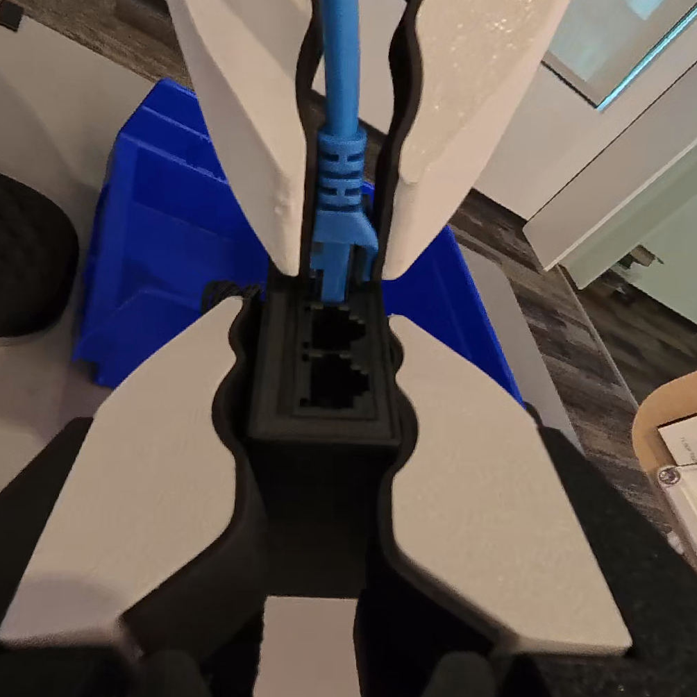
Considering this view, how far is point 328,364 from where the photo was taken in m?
0.099

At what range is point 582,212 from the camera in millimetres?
3389

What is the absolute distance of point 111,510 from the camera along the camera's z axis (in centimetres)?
7.3

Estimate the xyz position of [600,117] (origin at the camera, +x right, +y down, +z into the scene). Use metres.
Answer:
(1.397, -1.271, 3.245)

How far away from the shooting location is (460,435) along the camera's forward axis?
0.090 m

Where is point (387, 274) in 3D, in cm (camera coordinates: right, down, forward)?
(0.7, -1.4, 10.9)

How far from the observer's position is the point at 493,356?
1.439ft

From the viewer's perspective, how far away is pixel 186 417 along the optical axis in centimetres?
9.0

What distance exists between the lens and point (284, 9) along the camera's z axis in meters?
0.091

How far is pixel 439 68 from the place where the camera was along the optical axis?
3.73 inches

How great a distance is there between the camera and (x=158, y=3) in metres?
2.512

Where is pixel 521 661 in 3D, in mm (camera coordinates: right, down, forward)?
(19, 35, 61)

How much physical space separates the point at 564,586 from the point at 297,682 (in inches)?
10.98
